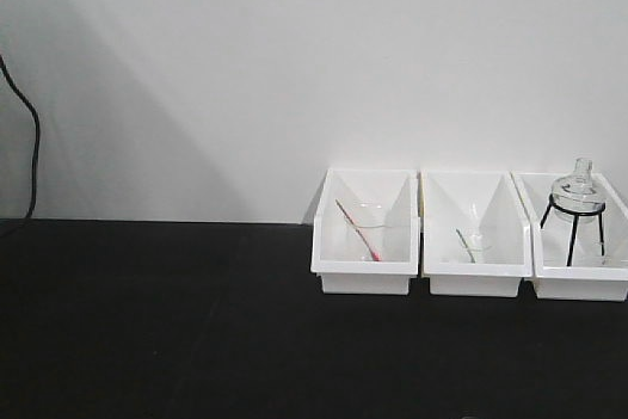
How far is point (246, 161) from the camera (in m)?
1.029
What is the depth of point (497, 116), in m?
0.979
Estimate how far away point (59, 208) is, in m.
1.082
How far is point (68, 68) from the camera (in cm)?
97.4
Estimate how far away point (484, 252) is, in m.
0.962
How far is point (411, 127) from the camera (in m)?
0.996
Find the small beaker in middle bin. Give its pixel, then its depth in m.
(471, 245), 0.987 m
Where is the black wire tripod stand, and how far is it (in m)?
(550, 204), 1.015 m
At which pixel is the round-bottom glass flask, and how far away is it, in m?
(577, 195), 0.902 m
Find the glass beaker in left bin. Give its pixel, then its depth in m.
(367, 221), 1.046 m
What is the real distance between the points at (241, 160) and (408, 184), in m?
0.296
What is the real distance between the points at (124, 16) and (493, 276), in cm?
70.7
